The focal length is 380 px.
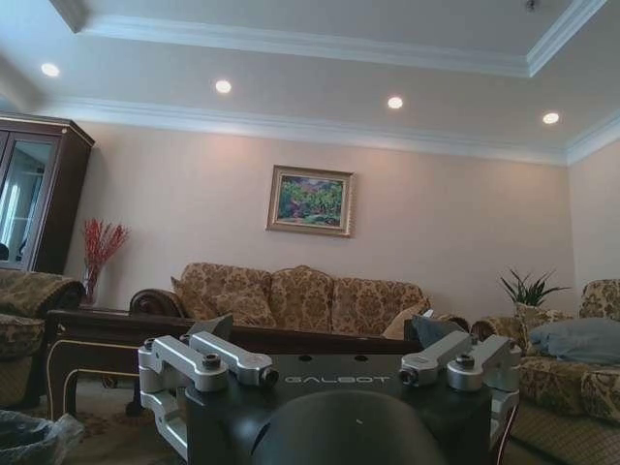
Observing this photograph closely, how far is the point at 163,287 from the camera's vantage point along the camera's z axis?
3.366 m

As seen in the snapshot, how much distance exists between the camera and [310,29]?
2768 millimetres

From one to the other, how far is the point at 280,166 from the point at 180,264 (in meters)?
1.318

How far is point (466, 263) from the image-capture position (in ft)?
11.605

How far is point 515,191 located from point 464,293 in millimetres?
1178

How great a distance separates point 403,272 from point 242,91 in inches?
86.81

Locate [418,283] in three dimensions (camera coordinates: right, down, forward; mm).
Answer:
(1052, 443, 3482)

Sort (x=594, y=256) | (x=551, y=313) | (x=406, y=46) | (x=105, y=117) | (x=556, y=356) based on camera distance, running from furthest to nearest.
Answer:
(x=105, y=117)
(x=594, y=256)
(x=406, y=46)
(x=551, y=313)
(x=556, y=356)

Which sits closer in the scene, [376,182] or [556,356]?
[556,356]

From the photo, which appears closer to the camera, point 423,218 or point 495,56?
point 495,56

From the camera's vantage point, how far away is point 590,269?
3.376 meters

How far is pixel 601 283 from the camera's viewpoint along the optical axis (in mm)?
2265

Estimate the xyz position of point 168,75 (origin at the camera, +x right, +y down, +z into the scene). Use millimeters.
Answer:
(-1178, -1385, 3253)

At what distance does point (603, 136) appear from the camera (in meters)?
3.393

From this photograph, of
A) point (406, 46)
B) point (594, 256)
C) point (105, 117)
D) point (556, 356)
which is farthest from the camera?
point (105, 117)

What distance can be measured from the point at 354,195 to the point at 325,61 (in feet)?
4.118

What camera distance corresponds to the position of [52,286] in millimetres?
1962

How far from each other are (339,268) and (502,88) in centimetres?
202.5

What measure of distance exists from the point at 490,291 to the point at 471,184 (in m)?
1.050

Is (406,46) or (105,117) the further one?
(105,117)

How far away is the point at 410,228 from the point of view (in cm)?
360.2

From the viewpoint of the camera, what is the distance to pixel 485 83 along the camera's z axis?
2.996 metres

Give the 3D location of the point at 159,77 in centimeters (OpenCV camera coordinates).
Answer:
(-127.0, -138.7, 329.5)
